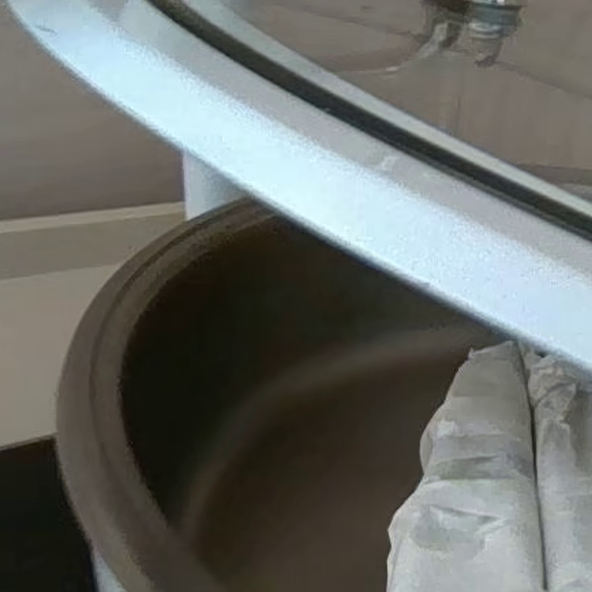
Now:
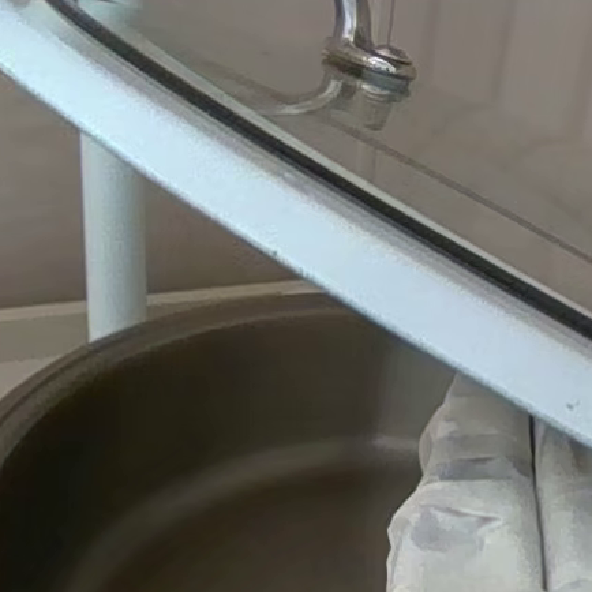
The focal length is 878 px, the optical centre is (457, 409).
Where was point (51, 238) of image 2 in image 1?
[142, 134]
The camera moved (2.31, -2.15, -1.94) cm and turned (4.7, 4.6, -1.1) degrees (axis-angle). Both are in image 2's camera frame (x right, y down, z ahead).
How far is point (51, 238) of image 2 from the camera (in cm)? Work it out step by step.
Same point in image 1: (142, 134)
Lens distortion: small
Corrected for the turn = (142, 134) rotated by (-4.7, -4.6, 1.1) degrees = (73, 197)
Parallax in y = 197 − 238 = -41 px
Pixels from centre = 197 − 409 = -212 px
Depth = (focal length × move down − pixels from centre × move ahead) ÷ parallax = (878 × (-2.15) − (-212) × (-1.94)) ÷ (-41) = (-1887.7 − 411.28) ÷ (-41) = -2298.98 ÷ (-41) = 56.1 cm
